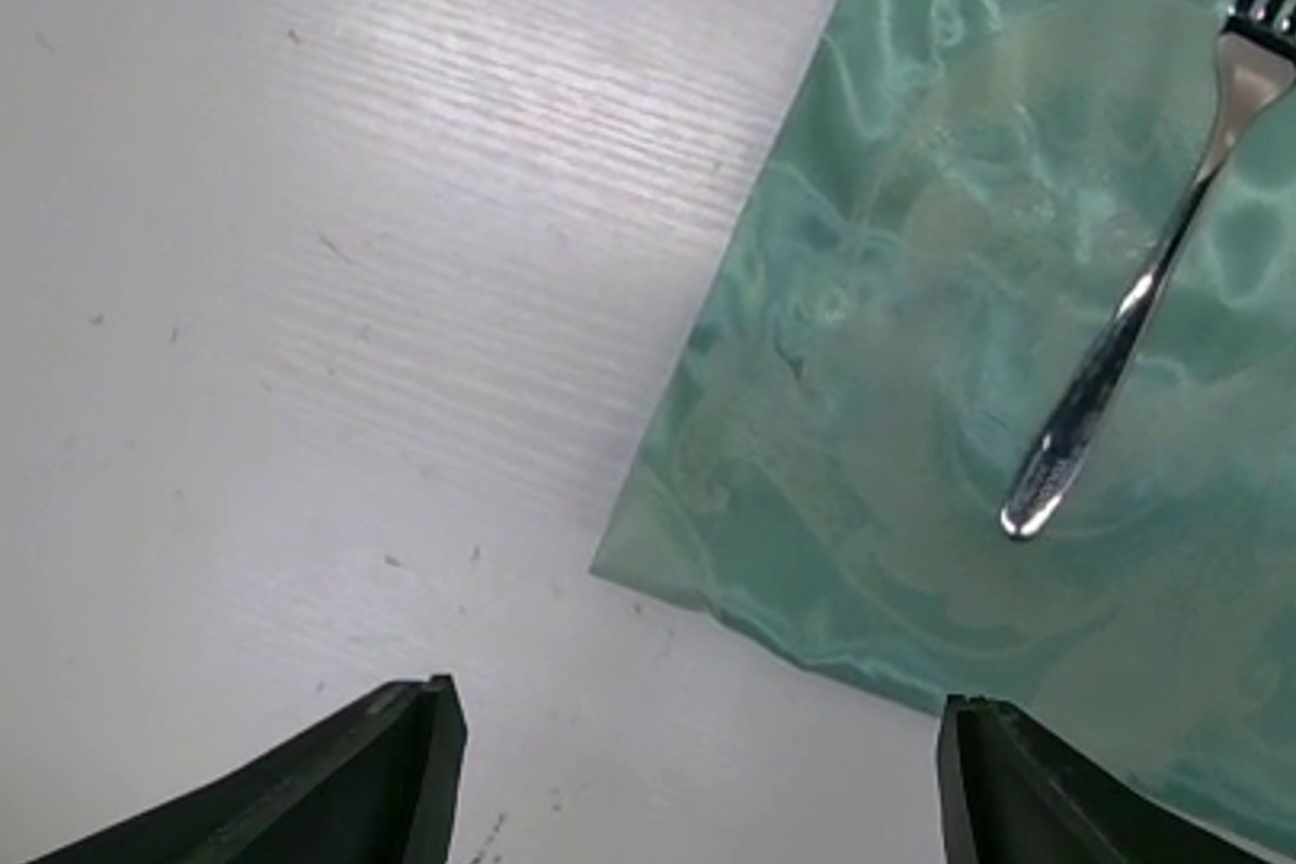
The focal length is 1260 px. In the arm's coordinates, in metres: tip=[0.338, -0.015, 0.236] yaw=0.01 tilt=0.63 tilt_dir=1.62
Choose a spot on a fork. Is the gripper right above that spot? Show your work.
Fork: pixel (1259, 78)
Spot straight below the gripper: (749, 444)
Gap right in the image ≈ 0.132 m
Gap up in the image ≈ 0.098 m
Image right, in the arm's axes = (cos(yaw), sin(yaw)) = (cos(0.01), sin(0.01)) = (1.000, 0.010)
Image up, in the arm's axes = (-sin(yaw), cos(yaw)) = (-0.010, 1.000)
Move = gap right × image right + gap up × image up = 0.132 × (1.000, 0.010) + 0.098 × (-0.010, 1.000) = (0.131, 0.099) m
Goal = tip + move = (0.338, -0.015) + (0.131, 0.099) = (0.469, 0.084) m
Distance to move = √(0.131² + 0.099²) = 0.164 m
Lined up (within 0.02 m)? 0.164 ≥ 0.02, so no
